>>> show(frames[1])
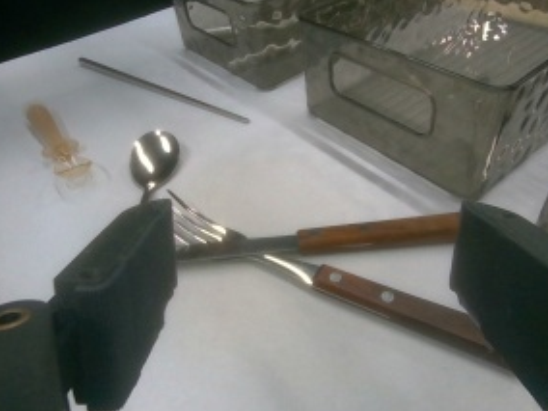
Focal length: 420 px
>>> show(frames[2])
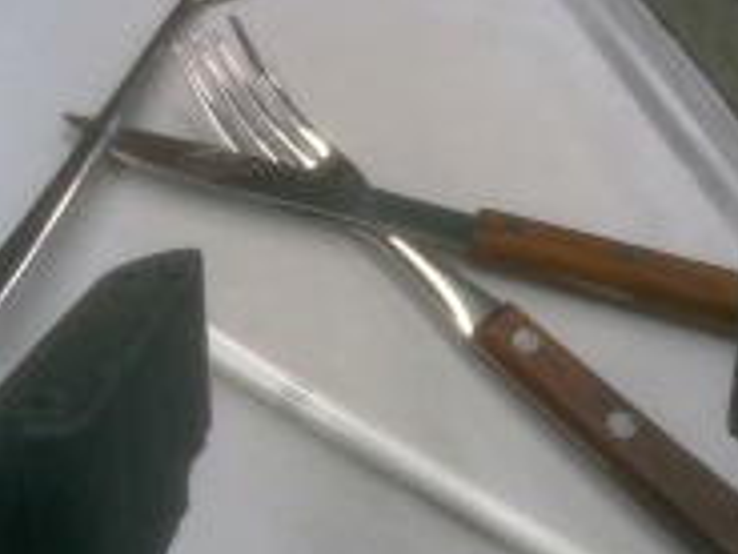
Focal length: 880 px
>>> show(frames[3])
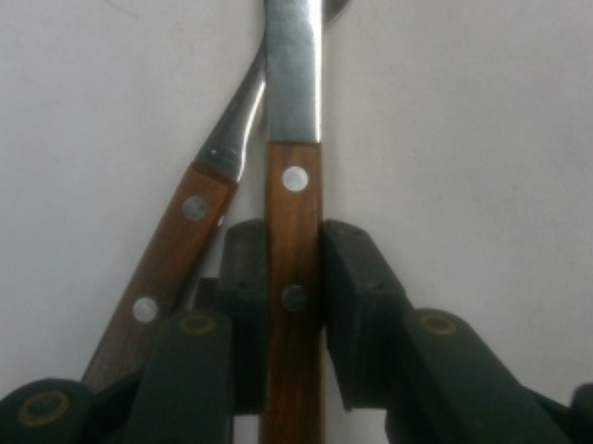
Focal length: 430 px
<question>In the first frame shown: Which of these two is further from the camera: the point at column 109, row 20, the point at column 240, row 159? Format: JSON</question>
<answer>{"estimate": "point at column 109, row 20"}</answer>
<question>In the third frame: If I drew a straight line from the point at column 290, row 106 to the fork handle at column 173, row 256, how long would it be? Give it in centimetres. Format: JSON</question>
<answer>{"estimate_cm": 4.0}</answer>
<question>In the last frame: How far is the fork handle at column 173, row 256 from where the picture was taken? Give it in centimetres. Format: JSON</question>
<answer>{"estimate_cm": 8.8}</answer>
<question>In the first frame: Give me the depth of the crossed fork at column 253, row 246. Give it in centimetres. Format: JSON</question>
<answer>{"estimate_cm": 23.4}</answer>
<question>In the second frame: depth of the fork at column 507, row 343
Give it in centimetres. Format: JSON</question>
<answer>{"estimate_cm": 19.0}</answer>
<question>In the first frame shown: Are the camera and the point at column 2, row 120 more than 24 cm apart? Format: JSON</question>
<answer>{"estimate": true}</answer>
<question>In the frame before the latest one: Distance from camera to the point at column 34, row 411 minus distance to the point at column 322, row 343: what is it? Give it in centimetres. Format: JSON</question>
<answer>{"estimate_cm": -12.9}</answer>
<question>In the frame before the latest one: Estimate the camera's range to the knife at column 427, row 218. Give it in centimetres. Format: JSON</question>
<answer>{"estimate_cm": 21.2}</answer>
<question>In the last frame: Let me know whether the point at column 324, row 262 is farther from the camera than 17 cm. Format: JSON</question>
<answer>{"estimate": false}</answer>
